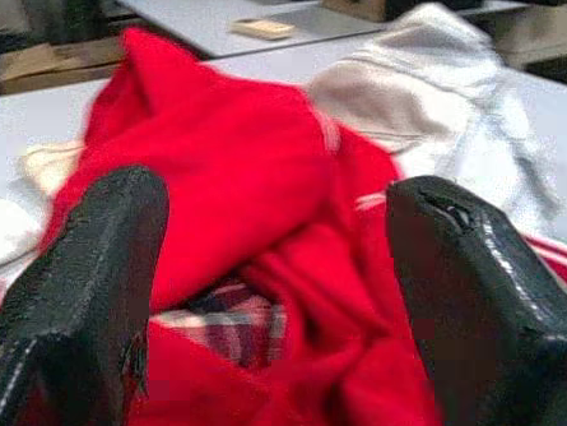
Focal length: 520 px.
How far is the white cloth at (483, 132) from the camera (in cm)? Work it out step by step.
True span ≈ 18.3 cm
Edges: (365, 43), (551, 184)
Apparent span = √((551 - 365)² + (184 - 43)²) = 233 px
Depth = focal length · true span / apparent span = 520 · 18.3 / 233 = 40.8 cm
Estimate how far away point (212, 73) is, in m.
0.491
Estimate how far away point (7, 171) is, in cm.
50.3
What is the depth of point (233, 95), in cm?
39.3
